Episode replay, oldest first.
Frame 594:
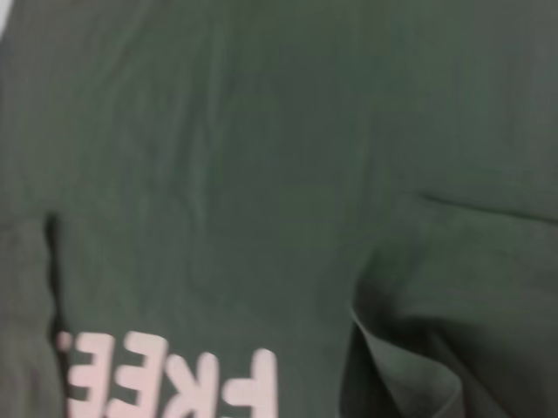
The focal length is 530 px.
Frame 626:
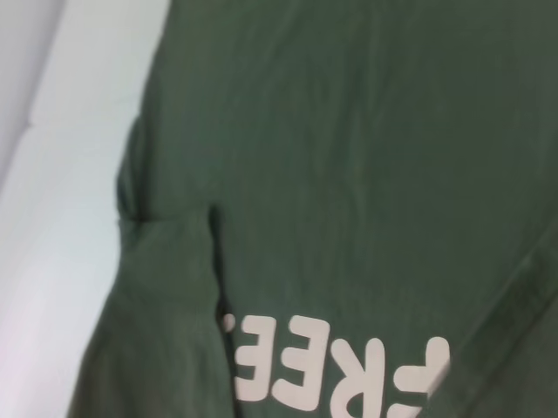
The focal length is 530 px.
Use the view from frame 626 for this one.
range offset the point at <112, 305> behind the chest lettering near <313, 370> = 16 centimetres
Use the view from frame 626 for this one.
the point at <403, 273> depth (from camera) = 30 centimetres
